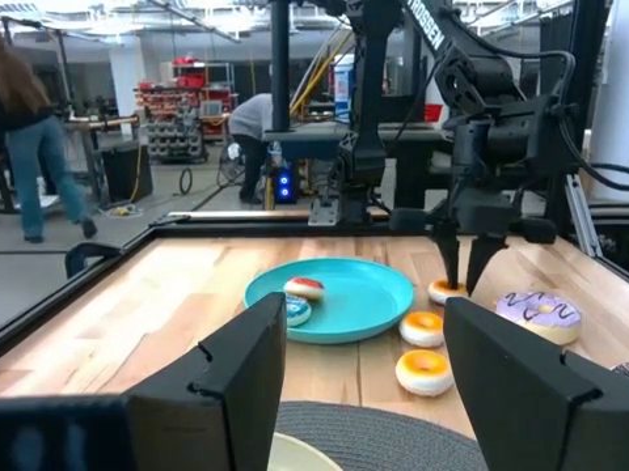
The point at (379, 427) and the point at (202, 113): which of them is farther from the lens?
The point at (202, 113).

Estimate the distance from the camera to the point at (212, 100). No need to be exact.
Around 4481 millimeters.

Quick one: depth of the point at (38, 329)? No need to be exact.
Around 449 millimeters.

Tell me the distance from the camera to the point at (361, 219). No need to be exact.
Around 735 millimeters.

